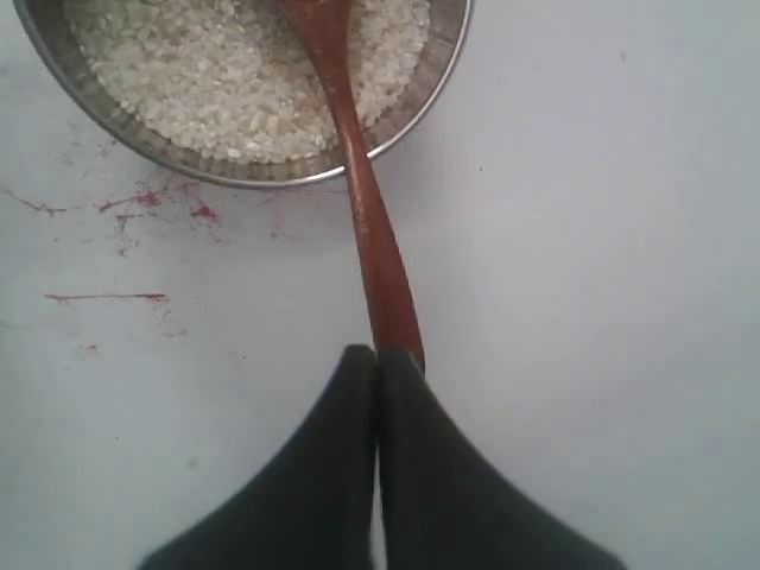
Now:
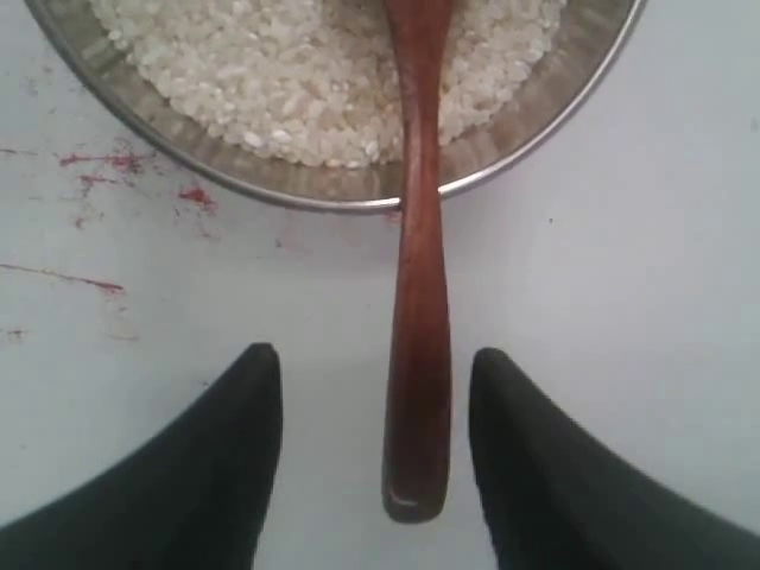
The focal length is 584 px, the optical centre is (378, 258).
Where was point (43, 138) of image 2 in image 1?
[83, 195]
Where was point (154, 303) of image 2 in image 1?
[191, 301]
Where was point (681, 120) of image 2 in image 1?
[559, 70]
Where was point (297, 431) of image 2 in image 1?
[323, 380]
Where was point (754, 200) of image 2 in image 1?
[637, 118]
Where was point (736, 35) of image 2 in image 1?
out of view
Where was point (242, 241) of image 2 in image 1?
[246, 239]
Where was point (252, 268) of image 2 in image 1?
[258, 259]
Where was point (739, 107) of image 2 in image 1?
[603, 49]
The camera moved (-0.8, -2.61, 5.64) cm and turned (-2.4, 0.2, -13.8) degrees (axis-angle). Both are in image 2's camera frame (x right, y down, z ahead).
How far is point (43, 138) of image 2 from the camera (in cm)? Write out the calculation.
Match in image 1: (83, 195)
Lens distortion: small
Corrected for the turn = (83, 195) rotated by (2.4, -0.2, 13.8) degrees = (105, 101)
Shift in x = 105 - 43 = 62 px
Pixels from centre = 105 - 378 = -273 px
Depth = (focal length * move right - pixels from centre * move ahead) / shift = (584 * (-0.8) - (-273) * 5.64) / 62 = (-467.2 - (-1539.72)) / 62 = 1072.52 / 62 = 17.3 cm
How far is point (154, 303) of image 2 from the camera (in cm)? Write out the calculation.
Match in image 1: (191, 301)
Lens distortion: small
Corrected for the turn = (191, 301) rotated by (2.4, -0.2, 13.8) degrees = (187, 231)
Shift in y = 231 - 303 = -72 px
Pixels from centre = 231 - 258 = -27 px
Depth = (focal length * move down - pixels from centre * move ahead) / shift = (584 * (-2.61) - (-27) * 5.64) / (-72) = (-1524.24 - (-152.28)) / (-72) = -1371.96 / (-72) = 19.1 cm
